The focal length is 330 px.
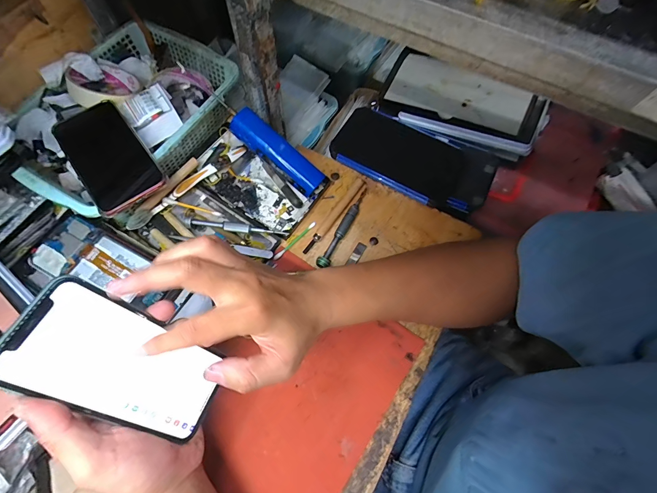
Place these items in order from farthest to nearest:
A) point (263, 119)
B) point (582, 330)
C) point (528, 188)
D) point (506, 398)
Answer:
point (528, 188) → point (263, 119) → point (506, 398) → point (582, 330)

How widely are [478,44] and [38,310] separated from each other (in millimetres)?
357

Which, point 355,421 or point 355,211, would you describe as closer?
point 355,421

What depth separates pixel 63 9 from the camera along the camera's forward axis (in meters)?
0.379

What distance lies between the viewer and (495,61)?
10.11 inches

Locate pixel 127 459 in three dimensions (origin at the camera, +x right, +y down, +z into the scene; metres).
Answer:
(-0.135, 0.143, 0.216)

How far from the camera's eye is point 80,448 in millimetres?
202

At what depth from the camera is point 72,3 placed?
383 millimetres

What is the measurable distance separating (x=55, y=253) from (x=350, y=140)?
18.33 inches

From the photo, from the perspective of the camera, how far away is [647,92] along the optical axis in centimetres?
22.2

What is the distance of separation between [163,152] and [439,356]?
0.483m

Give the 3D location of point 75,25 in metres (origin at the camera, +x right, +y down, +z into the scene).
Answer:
(-0.310, -0.271, 0.396)

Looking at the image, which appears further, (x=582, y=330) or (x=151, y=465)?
(x=582, y=330)

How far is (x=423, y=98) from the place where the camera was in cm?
46.0

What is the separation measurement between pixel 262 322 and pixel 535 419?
226 mm

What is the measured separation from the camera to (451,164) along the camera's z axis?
451mm

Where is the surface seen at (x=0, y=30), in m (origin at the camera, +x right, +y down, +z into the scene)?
(-0.347, -0.227, 0.340)

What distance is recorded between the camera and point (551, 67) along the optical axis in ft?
0.783

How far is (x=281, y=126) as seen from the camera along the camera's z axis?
1.415 feet

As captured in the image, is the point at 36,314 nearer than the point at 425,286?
Yes

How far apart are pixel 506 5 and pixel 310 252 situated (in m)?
0.292

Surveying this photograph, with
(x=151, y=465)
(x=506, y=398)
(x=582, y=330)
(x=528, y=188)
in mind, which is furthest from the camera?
(x=528, y=188)

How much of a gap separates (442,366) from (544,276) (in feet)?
0.869
